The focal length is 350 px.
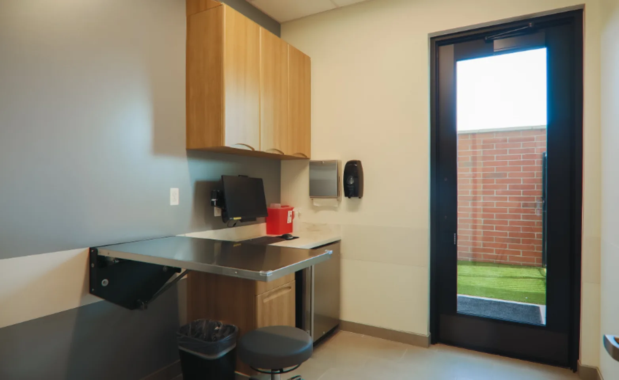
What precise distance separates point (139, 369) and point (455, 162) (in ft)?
8.97

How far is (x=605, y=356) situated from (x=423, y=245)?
1289 millimetres

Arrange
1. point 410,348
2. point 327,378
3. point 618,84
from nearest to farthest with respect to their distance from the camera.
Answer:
point 618,84 < point 327,378 < point 410,348

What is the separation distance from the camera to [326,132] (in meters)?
3.34

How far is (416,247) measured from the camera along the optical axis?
9.61 feet

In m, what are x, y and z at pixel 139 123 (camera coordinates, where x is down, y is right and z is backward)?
(-0.41, -1.06, -2.18)

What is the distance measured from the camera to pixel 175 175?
2418 millimetres

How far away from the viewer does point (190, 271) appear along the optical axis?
2.54 m

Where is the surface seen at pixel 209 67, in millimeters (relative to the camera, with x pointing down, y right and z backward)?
(-837, -685, -2400)

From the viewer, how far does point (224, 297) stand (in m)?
2.34

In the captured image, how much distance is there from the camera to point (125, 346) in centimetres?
211

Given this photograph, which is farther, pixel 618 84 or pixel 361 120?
pixel 361 120

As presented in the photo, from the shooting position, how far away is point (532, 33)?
2.64 m

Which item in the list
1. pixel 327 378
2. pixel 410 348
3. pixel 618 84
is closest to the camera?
pixel 618 84

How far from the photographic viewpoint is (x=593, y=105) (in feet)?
7.77

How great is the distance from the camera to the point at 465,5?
2754 mm

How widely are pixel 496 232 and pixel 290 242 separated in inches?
65.0

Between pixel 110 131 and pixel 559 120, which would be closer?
pixel 110 131

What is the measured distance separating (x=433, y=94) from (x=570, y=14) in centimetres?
104

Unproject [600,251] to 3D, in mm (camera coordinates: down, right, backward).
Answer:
(407, 1930, -2326)

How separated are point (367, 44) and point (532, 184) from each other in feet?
5.87

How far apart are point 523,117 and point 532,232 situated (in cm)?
89

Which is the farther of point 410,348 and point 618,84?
point 410,348
